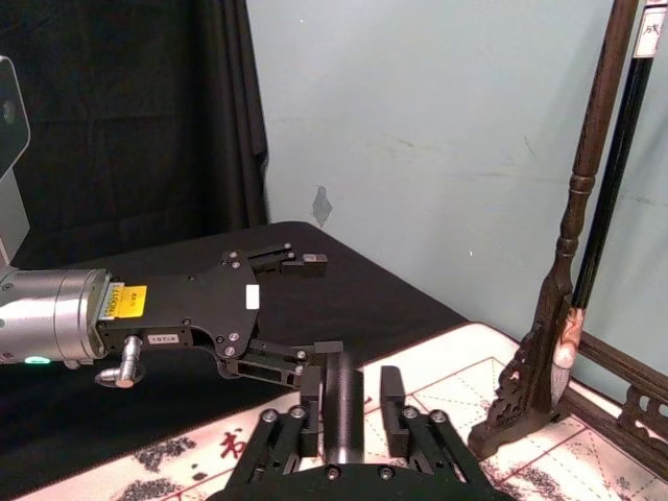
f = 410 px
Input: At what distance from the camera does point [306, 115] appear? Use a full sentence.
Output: As far as I can tell, point [306, 115] is 72.5 centimetres from the camera.
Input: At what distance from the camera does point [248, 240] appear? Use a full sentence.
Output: As far as I can tell, point [248, 240] is 68.0 centimetres from the camera.
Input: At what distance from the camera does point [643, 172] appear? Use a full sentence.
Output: As far as I can tell, point [643, 172] is 32.0 centimetres from the camera.
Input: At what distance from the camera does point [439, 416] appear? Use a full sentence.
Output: As far as I can tell, point [439, 416] is 14.4 centimetres from the camera.
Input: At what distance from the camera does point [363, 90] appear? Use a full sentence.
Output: As far as I can tell, point [363, 90] is 58.2 centimetres from the camera.
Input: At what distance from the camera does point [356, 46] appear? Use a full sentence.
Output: As far as I can tell, point [356, 46] is 57.4 centimetres from the camera.
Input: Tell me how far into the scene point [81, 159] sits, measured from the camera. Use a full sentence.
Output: From the lens, point [81, 159] is about 74.0 centimetres away.
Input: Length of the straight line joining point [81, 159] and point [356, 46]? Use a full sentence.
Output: The 3D distance between point [81, 159] and point [356, 46] comes to 53.2 centimetres.
